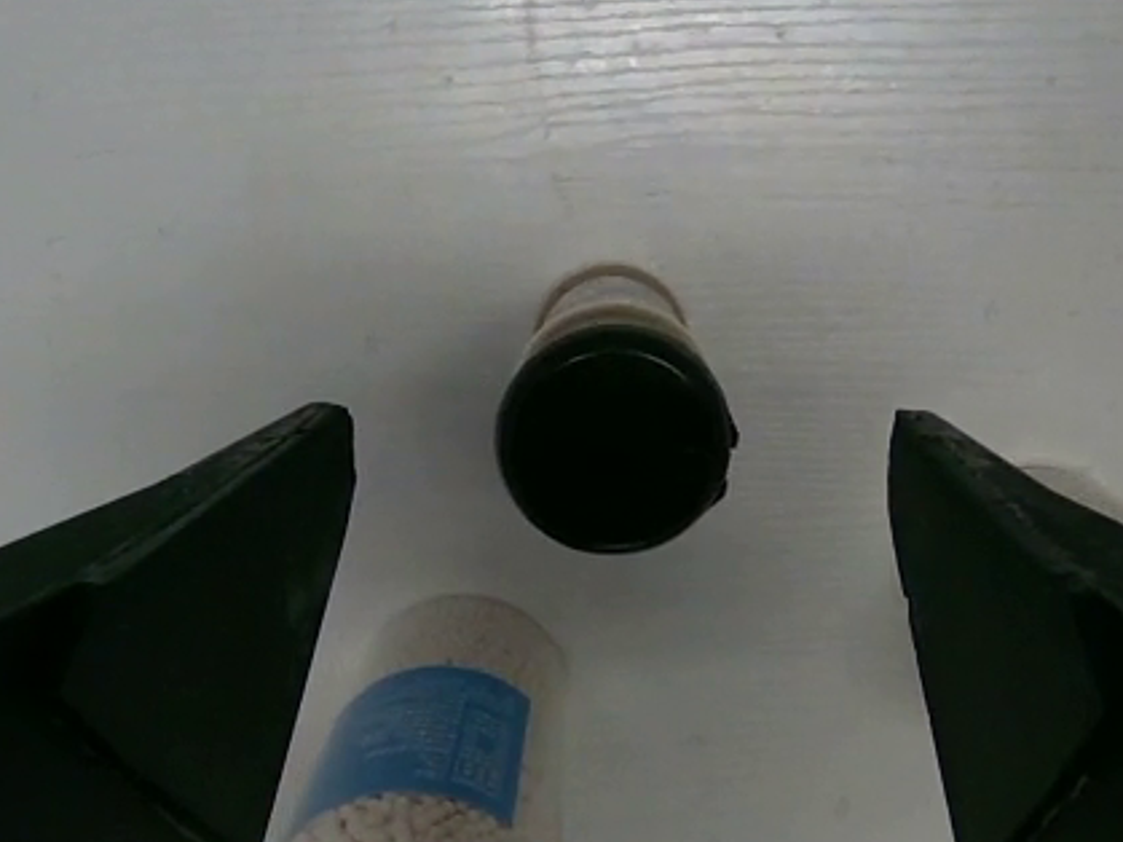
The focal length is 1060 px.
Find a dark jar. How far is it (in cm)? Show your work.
Pixel: (615, 443)
Edge pixels: (498, 466), (708, 364)
Size in the image = sqrt((708 - 498)^2 + (466 - 364)^2) = 233 px
Real size: about 4.0 cm
Depth = focal length * real size / size in the image = 1060 * 4.0 / 233 = 18.2 cm
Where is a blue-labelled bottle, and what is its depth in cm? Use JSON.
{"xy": [419, 789], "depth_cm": 20.5}
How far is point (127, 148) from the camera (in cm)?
27.0
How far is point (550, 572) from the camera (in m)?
0.293
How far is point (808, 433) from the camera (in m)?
0.291
